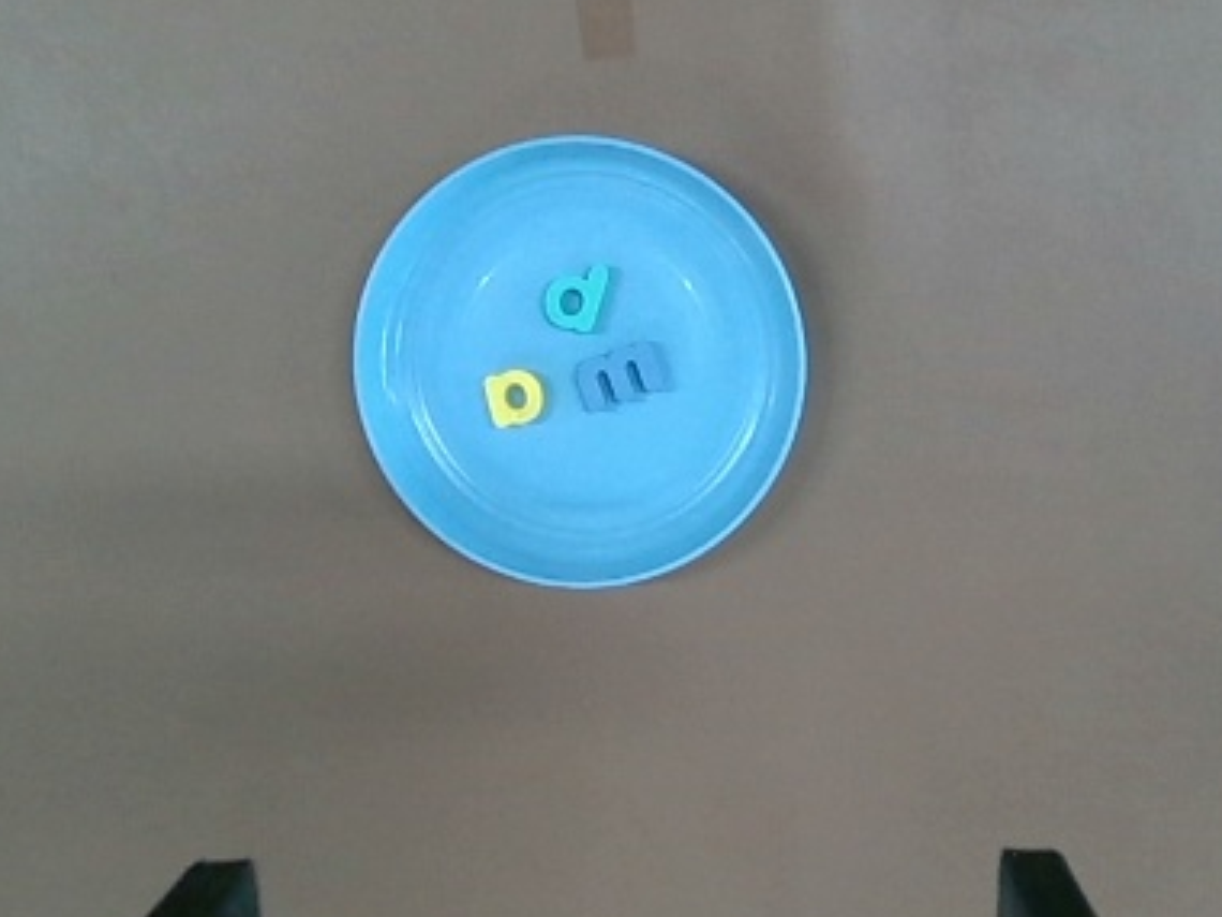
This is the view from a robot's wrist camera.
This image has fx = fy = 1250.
the blue plate width estimate (mm): 199
the blue plate z distance from camera (mm): 558
